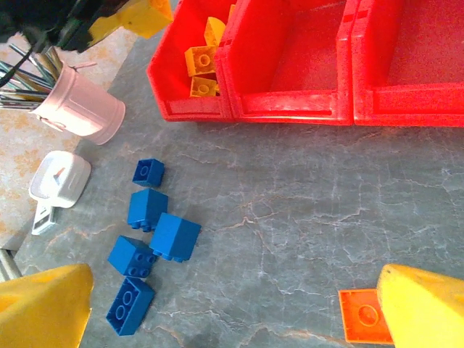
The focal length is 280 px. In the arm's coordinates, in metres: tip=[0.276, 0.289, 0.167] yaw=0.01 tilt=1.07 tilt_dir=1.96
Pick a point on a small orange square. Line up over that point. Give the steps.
Small orange square: at (365, 324)
Going straight down, the gripper lands at: (346, 302)
Gap right in the picture ≈ 0.009 m
Gap up in the picture ≈ -0.013 m
Picture right, in the arm's axes = (cos(yaw), sin(yaw)) = (cos(0.01), sin(0.01)) = (1.000, 0.010)
Picture up, in the arm's axes = (-sin(yaw), cos(yaw)) = (-0.010, 1.000)
Move = gap right × picture right + gap up × picture up = 0.009 × (1.000, 0.010) + (-0.013) × (-0.010, 1.000) = (0.009, -0.013) m
Goal = tip + move = (0.276, 0.289) + (0.009, -0.013) = (0.285, 0.276) m
Distance to move = √(0.009² + (-0.013)²) = 0.016 m
Already lined up (within 0.02 m)? 0.016 < 0.02, so yes
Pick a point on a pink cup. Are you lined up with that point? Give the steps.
Pink cup: at (77, 106)
Going straight down, the gripper lands at: (346, 302)
Gap right in the picture ≈ -0.336 m
Gap up in the picture ≈ 0.283 m
Picture right, in the arm's axes = (cos(yaw), sin(yaw)) = (cos(0.01), sin(0.01)) = (1.000, 0.010)
Picture up, in the arm's axes = (-sin(yaw), cos(yaw)) = (-0.010, 1.000)
Move = gap right × picture right + gap up × picture up = -0.336 × (1.000, 0.010) + 0.283 × (-0.010, 1.000) = (-0.339, 0.280) m
Goal = tip + move = (0.276, 0.289) + (-0.339, 0.280) = (-0.063, 0.569) m
Distance to move = √((-0.339)² + 0.280²) = 0.440 m
Lined up (within 0.02 m)? 0.440 ≥ 0.02, so no
